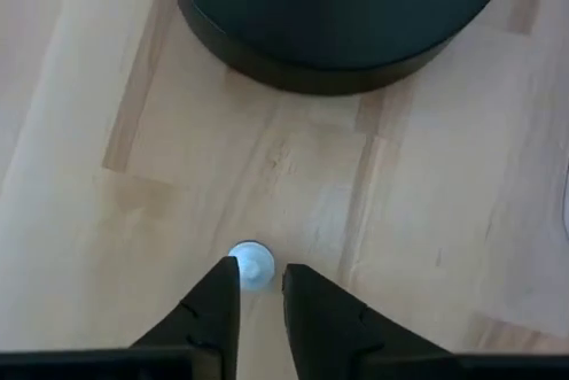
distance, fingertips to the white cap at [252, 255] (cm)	5.1
